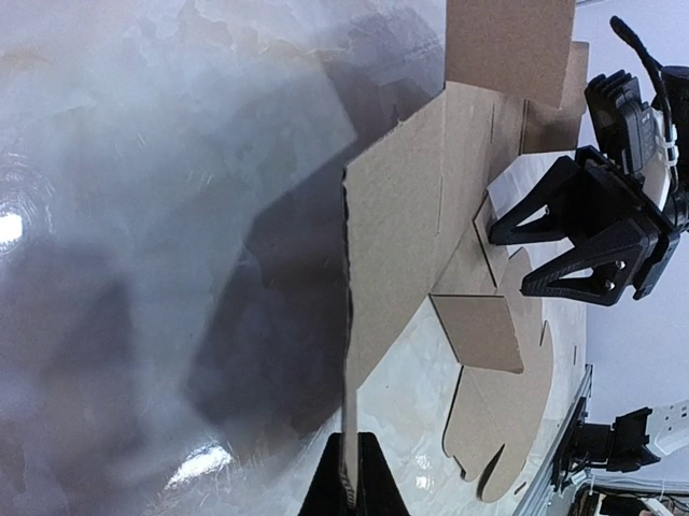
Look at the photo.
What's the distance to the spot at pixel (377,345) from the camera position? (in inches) It's roughly 5.9 inches from the lens.
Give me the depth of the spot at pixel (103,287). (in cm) Estimated at 8.4 centimeters.
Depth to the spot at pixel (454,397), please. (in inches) The depth is 8.2 inches.
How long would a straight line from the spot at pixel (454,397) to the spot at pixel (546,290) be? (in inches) It comes to 3.4 inches.
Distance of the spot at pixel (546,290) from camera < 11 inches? yes
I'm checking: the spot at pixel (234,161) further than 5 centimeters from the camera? yes
